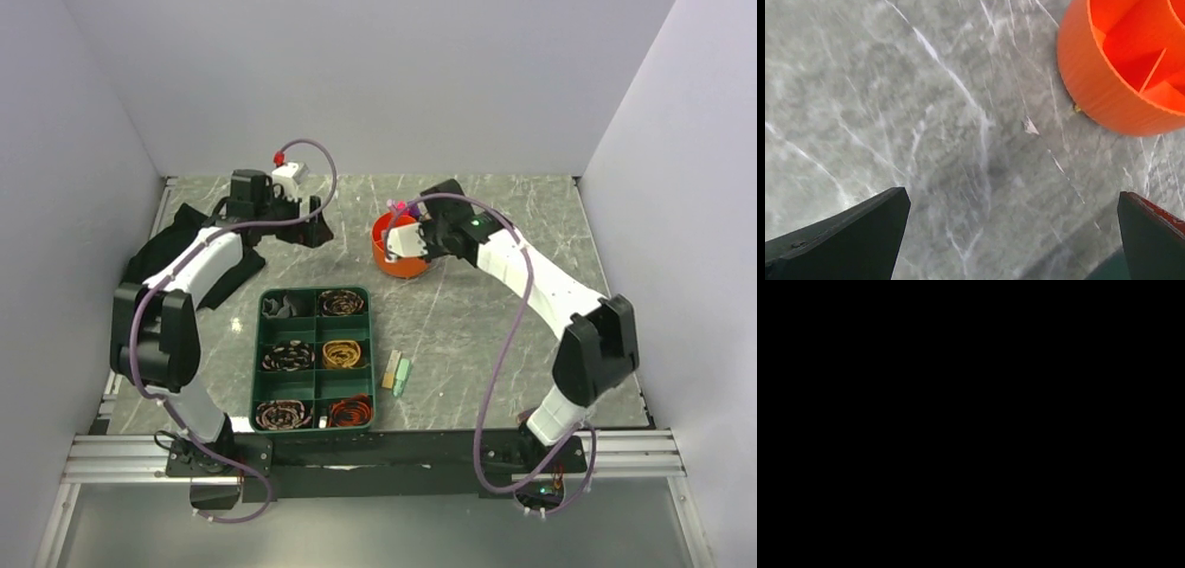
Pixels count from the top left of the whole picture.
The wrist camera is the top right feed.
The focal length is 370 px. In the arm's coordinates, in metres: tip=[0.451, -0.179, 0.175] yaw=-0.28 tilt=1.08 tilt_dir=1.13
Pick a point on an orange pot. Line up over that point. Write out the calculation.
Orange pot: pixel (1103, 95)
Going straight down, the gripper lands at: (964, 209)
Gap right in the image: about 0.090 m
Gap up in the image: about 0.082 m
Image right, in the arm's axes = (cos(yaw), sin(yaw)) = (cos(-0.28), sin(-0.28)) = (0.961, -0.276)
Image up, in the arm's axes = (-sin(yaw), cos(yaw)) = (0.276, 0.961)
Move = gap right * image right + gap up * image up = 0.090 * (0.961, -0.276) + 0.082 * (0.276, 0.961) = (0.109, 0.054) m
New position = tip + move = (0.451, -0.179) + (0.109, 0.054) = (0.560, -0.125) m
Length of the move = sqrt(0.109^2 + 0.054^2) = 0.122 m
Lined up already (within 0.02 m)? 0.122 >= 0.02, so no
